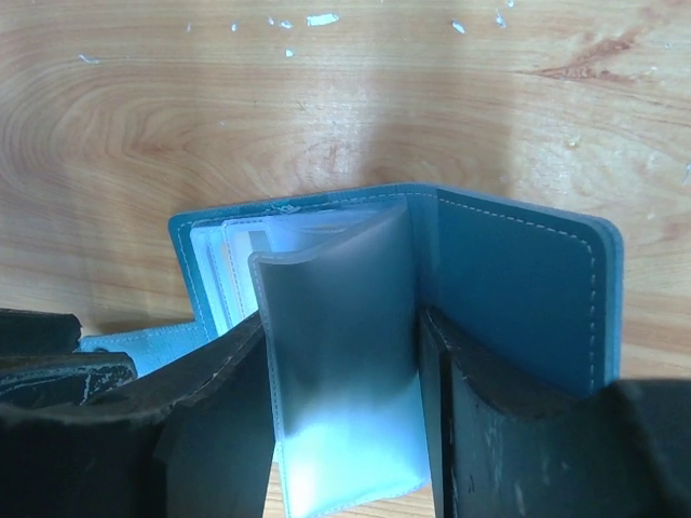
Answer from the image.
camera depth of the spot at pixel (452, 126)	13.1 cm
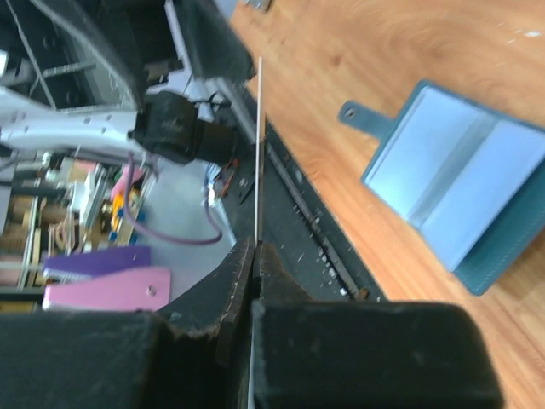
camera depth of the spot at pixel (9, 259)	421.7 cm
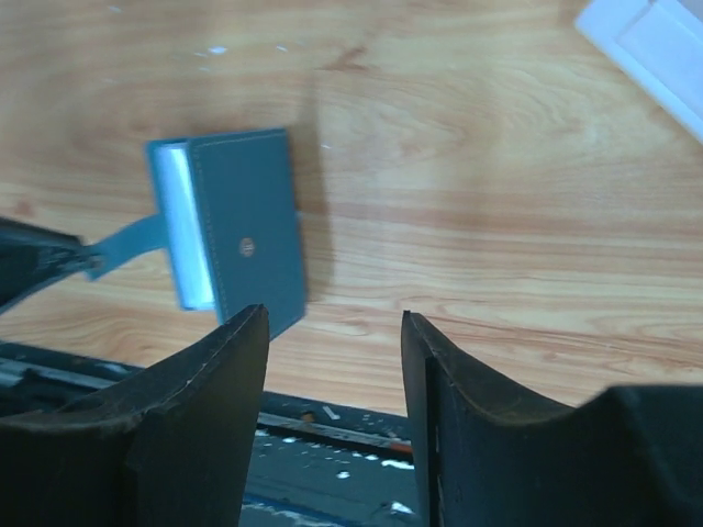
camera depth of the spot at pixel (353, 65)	23.3 cm
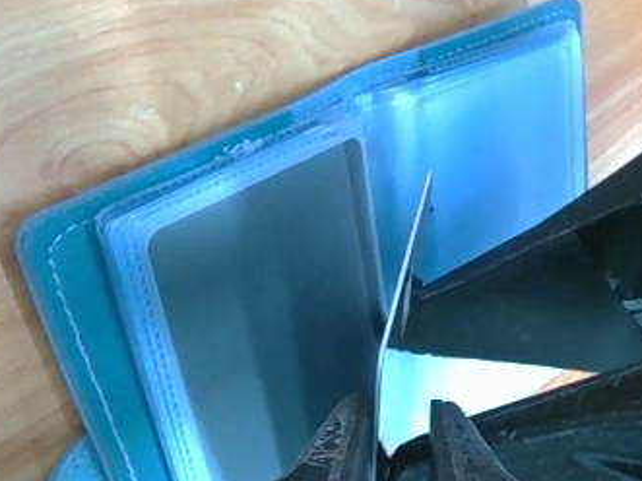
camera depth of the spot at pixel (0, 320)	13.7 cm
